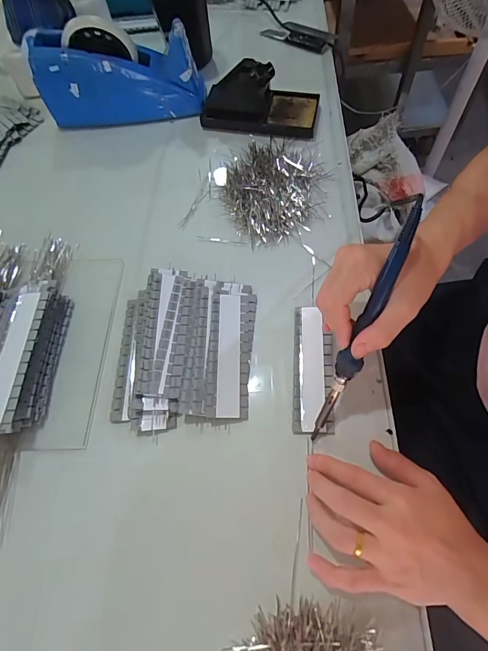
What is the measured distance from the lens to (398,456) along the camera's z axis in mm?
335

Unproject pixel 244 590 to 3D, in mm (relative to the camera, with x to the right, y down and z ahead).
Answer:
(3, 204, 328)

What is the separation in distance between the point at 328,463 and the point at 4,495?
0.929 feet

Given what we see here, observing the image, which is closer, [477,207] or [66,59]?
[477,207]

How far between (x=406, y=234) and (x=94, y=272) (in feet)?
1.13

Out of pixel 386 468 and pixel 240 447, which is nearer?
pixel 386 468

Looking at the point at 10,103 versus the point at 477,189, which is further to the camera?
the point at 10,103

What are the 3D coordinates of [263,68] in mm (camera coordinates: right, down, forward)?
(27, -337, 474)

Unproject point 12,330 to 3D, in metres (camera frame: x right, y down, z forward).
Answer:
(-0.219, 0.002, 0.399)

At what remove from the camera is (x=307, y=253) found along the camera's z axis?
1.444 ft

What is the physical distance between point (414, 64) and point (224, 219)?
1198 millimetres

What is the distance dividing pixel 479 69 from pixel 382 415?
3.166 ft

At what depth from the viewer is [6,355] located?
38.9cm

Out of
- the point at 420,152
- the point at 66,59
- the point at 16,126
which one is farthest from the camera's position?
the point at 420,152

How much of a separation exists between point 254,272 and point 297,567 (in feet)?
0.91

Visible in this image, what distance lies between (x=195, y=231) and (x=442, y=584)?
0.41 metres

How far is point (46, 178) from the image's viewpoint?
536mm

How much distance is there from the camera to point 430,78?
1252mm

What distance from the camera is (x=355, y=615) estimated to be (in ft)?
1.02

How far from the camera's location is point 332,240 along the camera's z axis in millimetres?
445

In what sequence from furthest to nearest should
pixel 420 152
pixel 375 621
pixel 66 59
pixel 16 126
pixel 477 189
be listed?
pixel 420 152
pixel 16 126
pixel 66 59
pixel 477 189
pixel 375 621

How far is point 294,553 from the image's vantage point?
335 mm

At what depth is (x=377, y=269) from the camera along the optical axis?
0.29 metres
